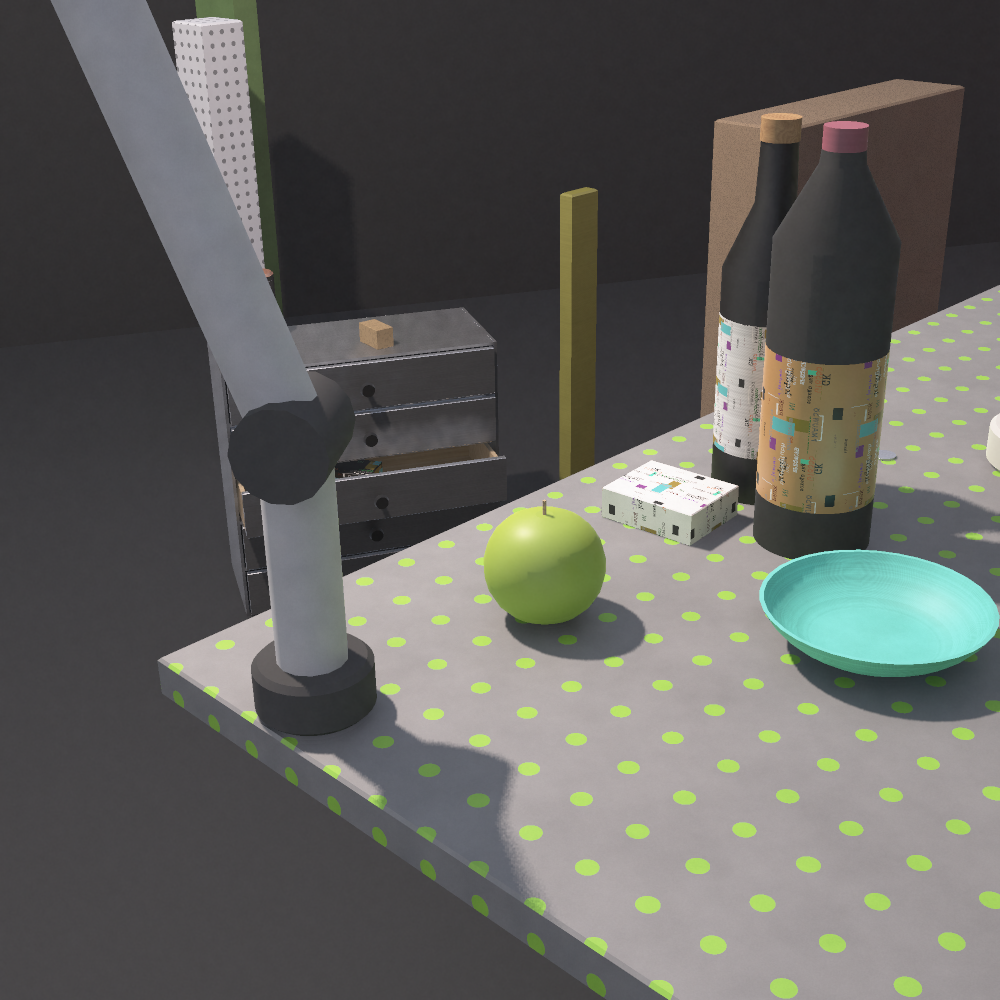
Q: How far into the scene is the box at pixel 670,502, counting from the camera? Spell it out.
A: One thousand sixty-nine millimetres.
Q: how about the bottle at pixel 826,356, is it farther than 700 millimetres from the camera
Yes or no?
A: Yes.
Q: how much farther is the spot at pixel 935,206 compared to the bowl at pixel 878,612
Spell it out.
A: One thousand seven hundred eighteen millimetres.
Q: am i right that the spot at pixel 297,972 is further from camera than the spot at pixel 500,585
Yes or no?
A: Yes.
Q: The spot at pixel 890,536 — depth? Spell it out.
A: One thousand sixty-nine millimetres.
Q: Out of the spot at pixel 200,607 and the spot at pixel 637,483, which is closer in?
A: The spot at pixel 637,483.
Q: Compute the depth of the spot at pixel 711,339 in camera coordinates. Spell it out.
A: Two thousand four hundred ninety-seven millimetres.
